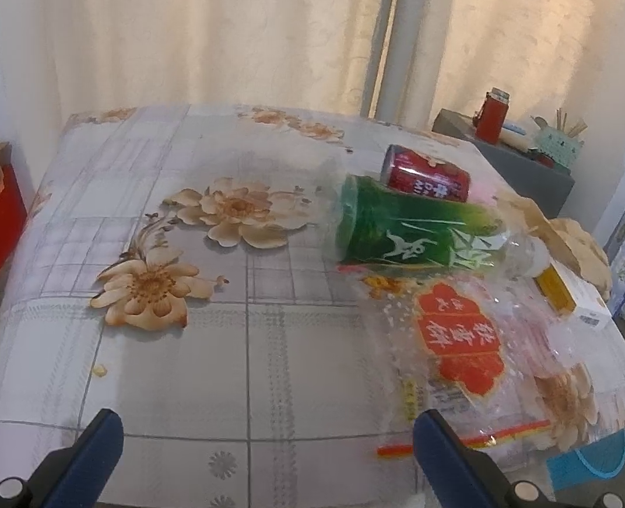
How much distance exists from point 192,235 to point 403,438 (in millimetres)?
222

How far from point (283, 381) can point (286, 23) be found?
1032 millimetres

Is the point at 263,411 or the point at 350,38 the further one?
the point at 350,38

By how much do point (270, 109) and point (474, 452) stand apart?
594mm

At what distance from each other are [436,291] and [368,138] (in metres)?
0.38

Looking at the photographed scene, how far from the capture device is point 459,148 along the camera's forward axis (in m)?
0.62

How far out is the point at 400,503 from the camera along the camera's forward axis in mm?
157

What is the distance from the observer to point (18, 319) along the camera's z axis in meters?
0.19

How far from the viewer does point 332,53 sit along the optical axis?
0.98 m

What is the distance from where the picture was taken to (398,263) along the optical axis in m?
0.26

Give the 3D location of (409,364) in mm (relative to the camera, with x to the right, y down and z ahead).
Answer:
(65, 69, 219)

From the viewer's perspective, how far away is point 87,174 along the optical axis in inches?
13.50

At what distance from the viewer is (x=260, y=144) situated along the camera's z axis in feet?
1.49

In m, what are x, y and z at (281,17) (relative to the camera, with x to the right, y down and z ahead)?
(-0.060, -0.700, 0.878)

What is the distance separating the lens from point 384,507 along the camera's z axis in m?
0.15

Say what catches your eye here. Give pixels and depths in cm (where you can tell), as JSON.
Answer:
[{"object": "small box", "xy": [572, 294]}, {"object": "table", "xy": [170, 367], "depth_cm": 18.9}, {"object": "clear plastic bag", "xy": [467, 349]}, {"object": "green bottle", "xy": [421, 233], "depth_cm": 25.5}, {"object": "red can", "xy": [427, 175], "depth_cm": 34.2}, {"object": "blue basket", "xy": [596, 458]}]

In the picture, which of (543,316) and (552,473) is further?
(543,316)

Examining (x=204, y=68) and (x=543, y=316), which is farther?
(x=204, y=68)
